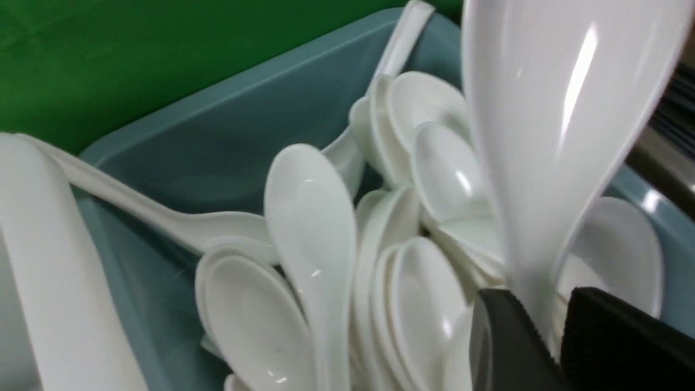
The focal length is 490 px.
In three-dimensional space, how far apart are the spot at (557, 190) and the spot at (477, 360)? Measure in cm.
4.9 cm
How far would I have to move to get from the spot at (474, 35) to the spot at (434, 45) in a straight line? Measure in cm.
14.2 cm
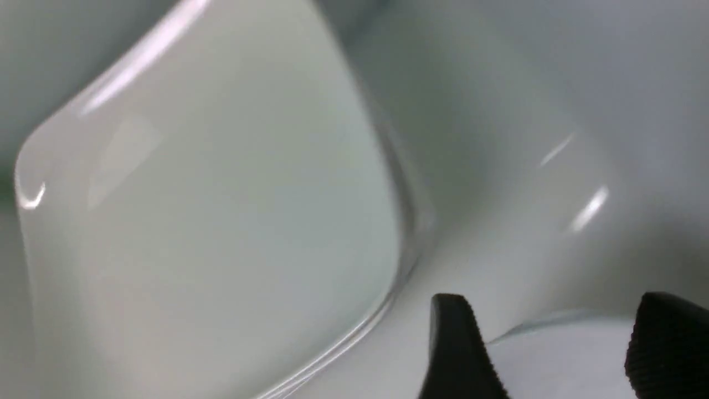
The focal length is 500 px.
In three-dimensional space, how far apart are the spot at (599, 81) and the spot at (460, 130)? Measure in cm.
8.8 cm
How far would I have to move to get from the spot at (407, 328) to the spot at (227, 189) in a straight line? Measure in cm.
13.9 cm
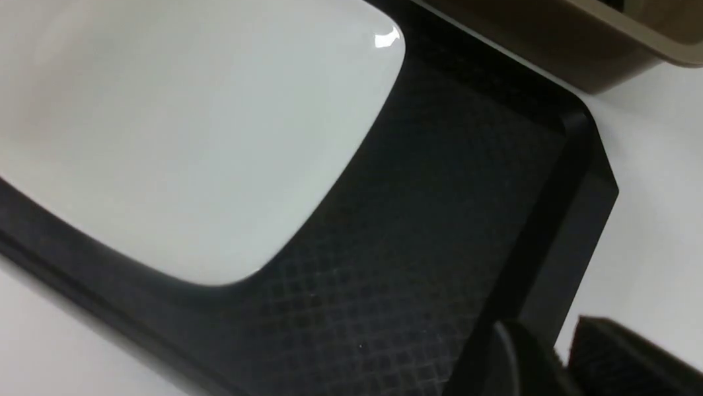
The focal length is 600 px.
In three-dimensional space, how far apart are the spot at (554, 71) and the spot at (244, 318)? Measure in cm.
30.3 cm
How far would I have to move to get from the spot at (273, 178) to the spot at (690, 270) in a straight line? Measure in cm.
29.5 cm
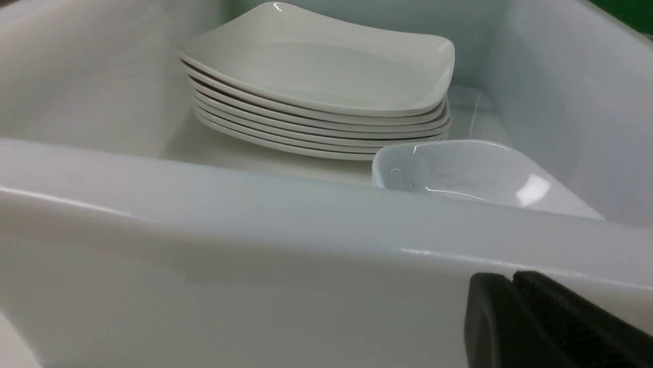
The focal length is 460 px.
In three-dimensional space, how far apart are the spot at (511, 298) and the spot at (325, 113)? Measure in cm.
28.0 cm
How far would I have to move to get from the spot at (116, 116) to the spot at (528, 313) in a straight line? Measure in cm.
32.1 cm
